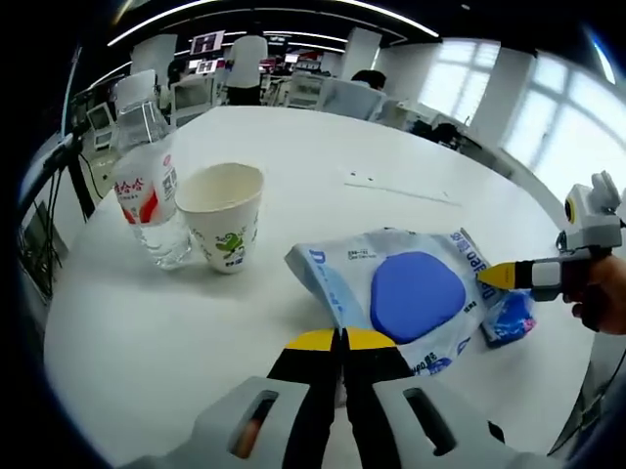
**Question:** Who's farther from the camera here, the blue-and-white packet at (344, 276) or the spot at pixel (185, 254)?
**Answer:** It would be the spot at pixel (185, 254).

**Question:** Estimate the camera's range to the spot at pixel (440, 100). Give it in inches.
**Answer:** Somewhere near 109.1 inches.

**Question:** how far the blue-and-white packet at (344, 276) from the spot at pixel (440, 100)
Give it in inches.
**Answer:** Best guess: 165.0 inches.

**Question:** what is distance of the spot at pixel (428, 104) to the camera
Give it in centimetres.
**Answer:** 307.6 centimetres, roughly.

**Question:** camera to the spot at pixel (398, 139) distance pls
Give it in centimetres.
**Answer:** Approximately 67.5 centimetres.

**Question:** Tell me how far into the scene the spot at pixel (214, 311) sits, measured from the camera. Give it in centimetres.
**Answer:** 14.9 centimetres or so.

